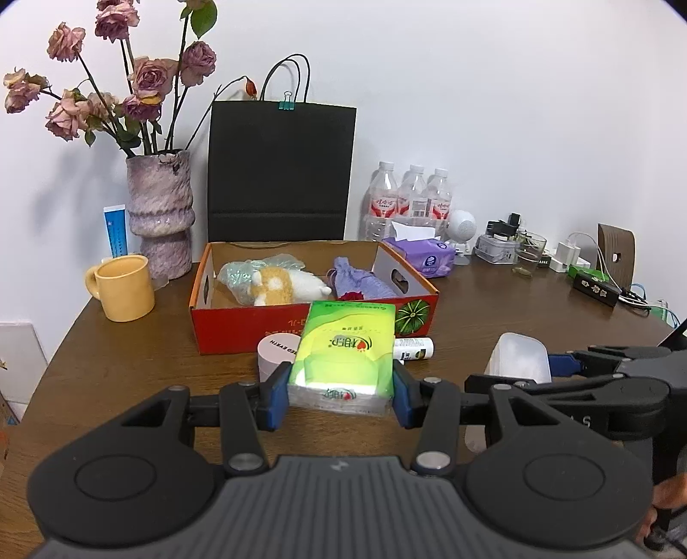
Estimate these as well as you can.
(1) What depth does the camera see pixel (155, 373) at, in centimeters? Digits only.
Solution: 33.6
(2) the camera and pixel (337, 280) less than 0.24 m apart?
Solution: No
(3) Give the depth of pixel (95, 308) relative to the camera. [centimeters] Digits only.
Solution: 43.9
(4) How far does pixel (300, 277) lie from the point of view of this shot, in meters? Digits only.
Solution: 0.472
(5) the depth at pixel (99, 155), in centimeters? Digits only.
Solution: 49.5
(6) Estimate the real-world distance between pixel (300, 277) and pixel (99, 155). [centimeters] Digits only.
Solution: 52.7
